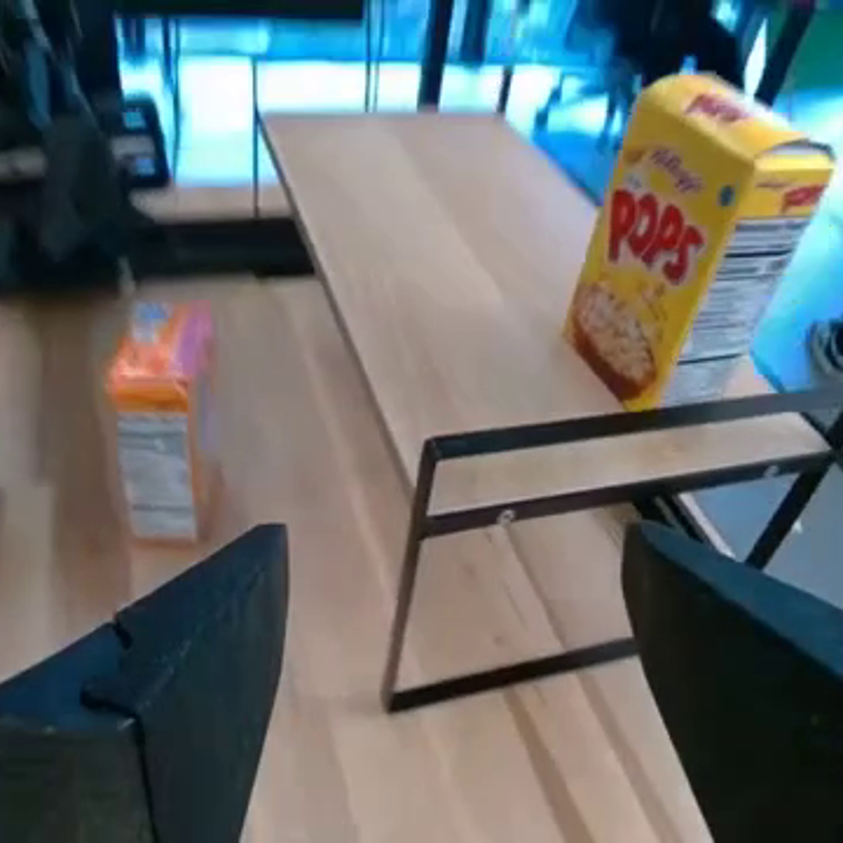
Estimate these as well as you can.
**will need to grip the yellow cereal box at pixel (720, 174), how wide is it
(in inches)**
~3.2 inches.

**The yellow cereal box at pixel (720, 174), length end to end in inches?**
~5.1 inches.

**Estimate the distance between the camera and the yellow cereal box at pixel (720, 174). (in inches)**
~10.9 inches.

